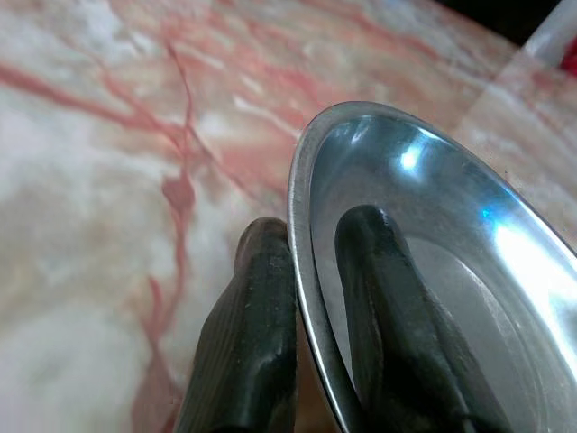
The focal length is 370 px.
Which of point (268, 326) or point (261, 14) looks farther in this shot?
point (261, 14)

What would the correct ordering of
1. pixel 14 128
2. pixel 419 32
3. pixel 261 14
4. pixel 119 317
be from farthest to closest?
1. pixel 419 32
2. pixel 261 14
3. pixel 14 128
4. pixel 119 317

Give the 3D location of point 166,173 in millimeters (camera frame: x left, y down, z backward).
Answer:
(60, -21, -173)

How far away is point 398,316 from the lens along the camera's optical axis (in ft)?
0.207

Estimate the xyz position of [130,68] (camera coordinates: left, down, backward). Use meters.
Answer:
(0.096, -0.089, -0.214)

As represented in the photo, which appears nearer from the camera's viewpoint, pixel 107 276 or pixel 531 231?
pixel 107 276

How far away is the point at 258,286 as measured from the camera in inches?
2.67

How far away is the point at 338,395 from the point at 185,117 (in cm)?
17.7

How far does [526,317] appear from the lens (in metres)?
0.179

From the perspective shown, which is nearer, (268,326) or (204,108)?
(268,326)

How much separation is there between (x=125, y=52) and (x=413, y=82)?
27.0 centimetres

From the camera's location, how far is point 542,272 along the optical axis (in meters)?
0.187

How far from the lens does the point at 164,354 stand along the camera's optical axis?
12.2 centimetres

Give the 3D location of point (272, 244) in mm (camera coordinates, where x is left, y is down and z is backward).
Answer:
(5, 6, -82)

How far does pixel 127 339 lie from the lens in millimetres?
120

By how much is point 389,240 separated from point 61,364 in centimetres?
10.2

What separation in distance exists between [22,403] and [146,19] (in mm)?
250

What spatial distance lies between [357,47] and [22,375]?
380 mm

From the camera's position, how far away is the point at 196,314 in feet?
0.440

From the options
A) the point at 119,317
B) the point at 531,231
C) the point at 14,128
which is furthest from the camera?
the point at 531,231

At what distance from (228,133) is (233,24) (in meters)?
0.148

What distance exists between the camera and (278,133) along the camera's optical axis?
224mm

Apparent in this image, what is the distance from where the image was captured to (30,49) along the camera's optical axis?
0.195 metres
